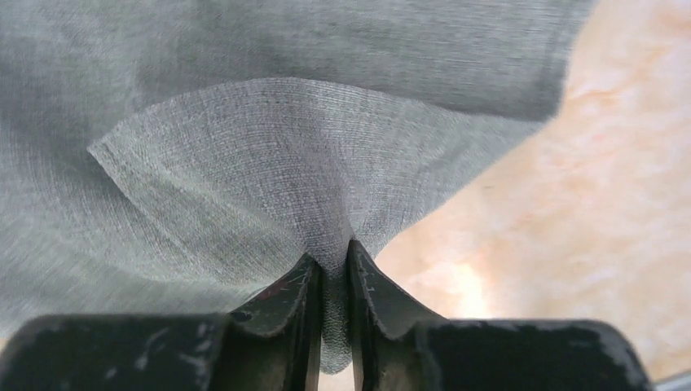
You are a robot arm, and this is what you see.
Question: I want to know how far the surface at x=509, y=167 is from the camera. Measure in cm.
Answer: 19.9

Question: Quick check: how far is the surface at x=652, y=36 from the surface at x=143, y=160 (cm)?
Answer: 25.3

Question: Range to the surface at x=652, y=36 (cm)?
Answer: 17.7

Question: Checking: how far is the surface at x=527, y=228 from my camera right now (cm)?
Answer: 21.5

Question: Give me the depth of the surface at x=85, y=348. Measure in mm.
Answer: 31

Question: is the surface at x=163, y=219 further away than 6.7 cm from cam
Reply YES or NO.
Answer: YES

